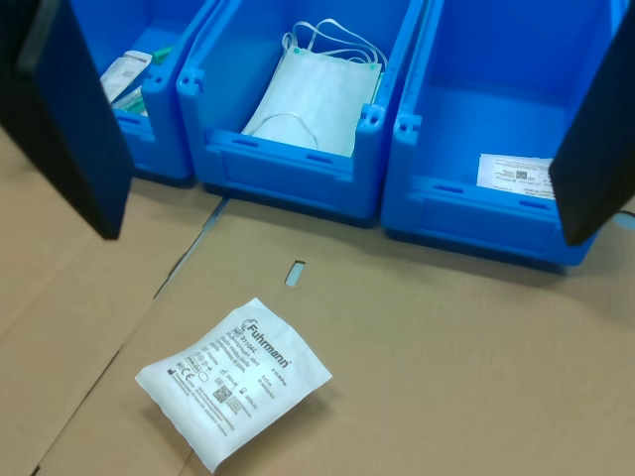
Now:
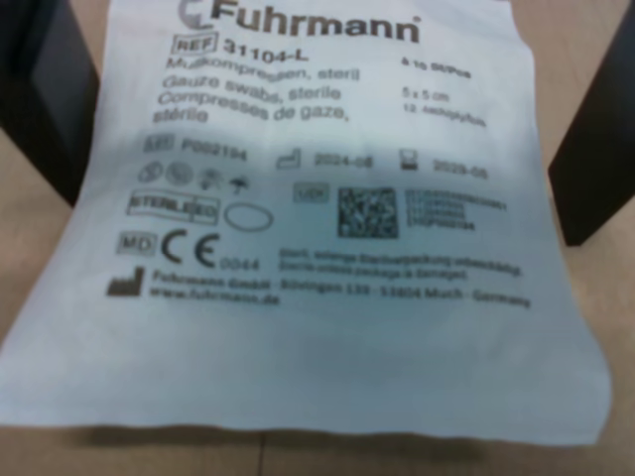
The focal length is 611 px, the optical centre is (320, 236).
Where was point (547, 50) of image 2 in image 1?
[348, 356]
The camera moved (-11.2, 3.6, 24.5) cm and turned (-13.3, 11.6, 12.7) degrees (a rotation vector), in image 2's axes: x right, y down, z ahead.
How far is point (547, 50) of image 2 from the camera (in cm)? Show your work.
Match in image 1: (348, 356)
Lens distortion: small
Without the rotation = (348, 356) rotated by (13.3, -11.6, -12.7) degrees = (234, 218)
Disparity in x = 234 - 547 = -313 px
Pixels from centre = 234 - 320 = -86 px
Depth = (focal length * move right - pixels from centre * move ahead) / disparity = (611 * (-11.2) - (-86) * 24.5) / (-313) = (-6843.2 - (-2107)) / (-313) = -4736.2 / (-313) = 15.1 cm
